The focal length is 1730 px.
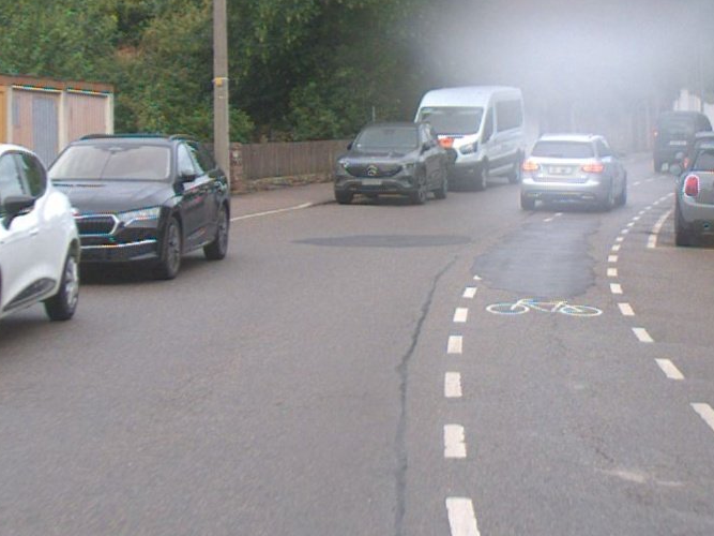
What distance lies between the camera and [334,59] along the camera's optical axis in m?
51.5

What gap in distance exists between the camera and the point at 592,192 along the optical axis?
3269 centimetres

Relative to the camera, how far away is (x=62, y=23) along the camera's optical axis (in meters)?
51.7

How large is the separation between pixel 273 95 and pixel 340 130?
2.71m

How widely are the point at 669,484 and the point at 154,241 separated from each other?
35.2 ft

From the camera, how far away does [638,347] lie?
1353 centimetres

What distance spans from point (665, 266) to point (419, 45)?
2522cm

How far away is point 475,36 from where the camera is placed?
5384 cm

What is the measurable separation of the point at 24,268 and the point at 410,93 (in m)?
37.8

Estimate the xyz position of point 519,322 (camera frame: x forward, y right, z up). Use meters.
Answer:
(15.57, 1.47, -0.46)

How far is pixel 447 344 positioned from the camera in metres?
13.6

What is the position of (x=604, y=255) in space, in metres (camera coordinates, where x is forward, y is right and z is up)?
(23.85, 3.42, 0.16)

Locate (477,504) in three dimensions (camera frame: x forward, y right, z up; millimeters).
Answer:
(7680, 532, -983)

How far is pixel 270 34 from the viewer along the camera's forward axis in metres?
46.3

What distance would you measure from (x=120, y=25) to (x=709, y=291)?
1577 inches

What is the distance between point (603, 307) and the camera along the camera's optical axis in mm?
16905

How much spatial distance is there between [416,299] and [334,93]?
3157 centimetres

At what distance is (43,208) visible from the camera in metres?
13.9
